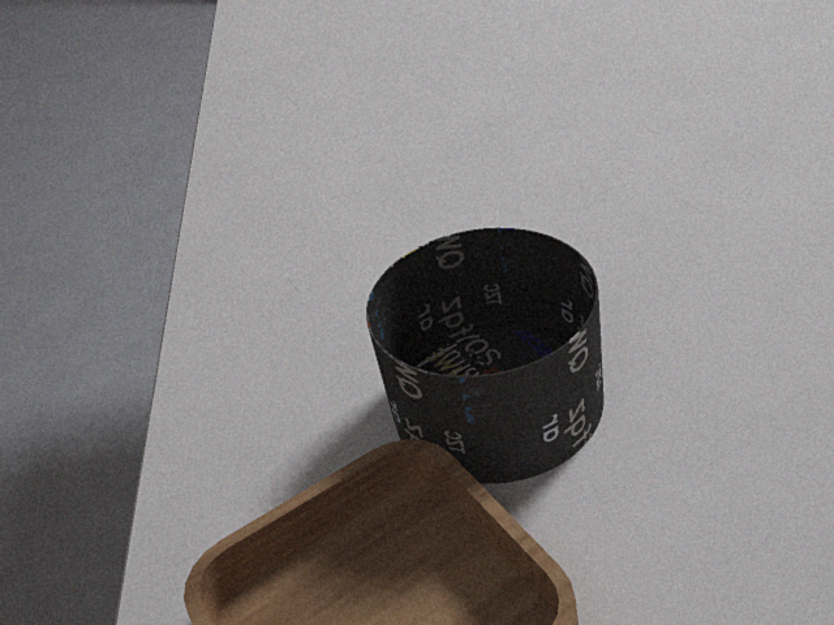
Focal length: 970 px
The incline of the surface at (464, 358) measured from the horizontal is 0°.
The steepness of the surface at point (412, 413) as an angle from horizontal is 89°.
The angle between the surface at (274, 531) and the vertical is 0°.
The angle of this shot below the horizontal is 39°.
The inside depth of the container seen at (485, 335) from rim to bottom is 0.063m.
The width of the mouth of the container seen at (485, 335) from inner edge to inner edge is 0.098m.
